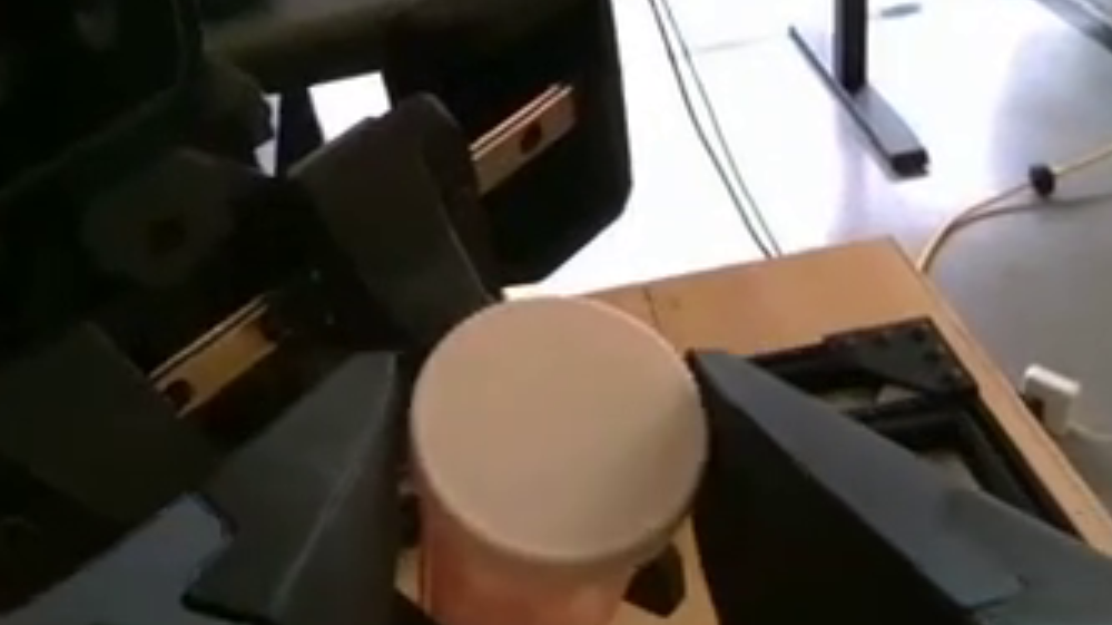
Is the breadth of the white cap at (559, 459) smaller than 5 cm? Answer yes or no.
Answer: yes
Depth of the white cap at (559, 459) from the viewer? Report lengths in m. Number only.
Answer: 0.093
